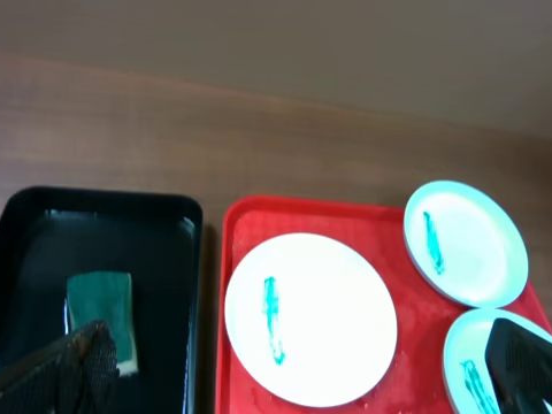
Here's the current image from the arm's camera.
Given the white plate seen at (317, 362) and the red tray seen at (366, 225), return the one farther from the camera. the red tray
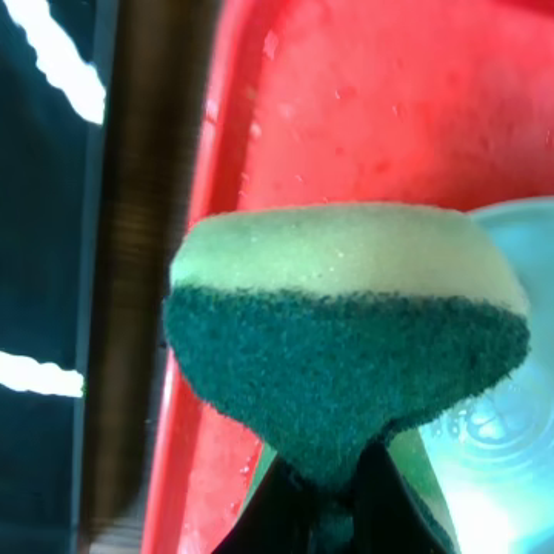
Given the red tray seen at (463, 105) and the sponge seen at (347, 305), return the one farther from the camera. the red tray
